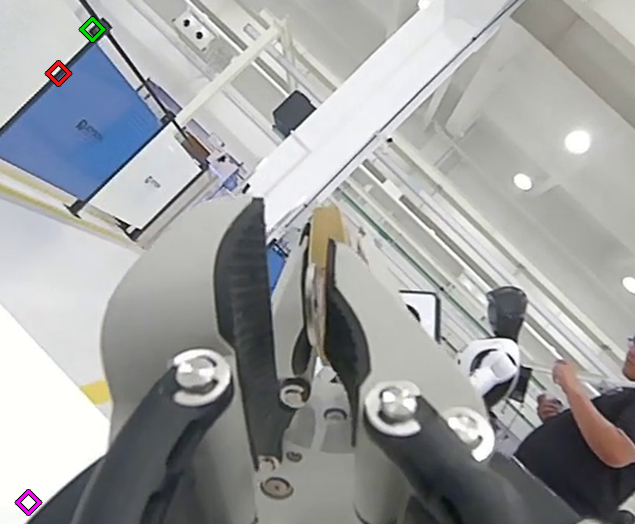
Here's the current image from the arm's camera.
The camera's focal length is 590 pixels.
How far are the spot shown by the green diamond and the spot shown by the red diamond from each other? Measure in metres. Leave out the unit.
0.3
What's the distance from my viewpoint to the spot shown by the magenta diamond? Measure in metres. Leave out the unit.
0.4
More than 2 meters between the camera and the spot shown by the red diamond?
Yes
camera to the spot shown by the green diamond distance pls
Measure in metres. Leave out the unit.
3.3
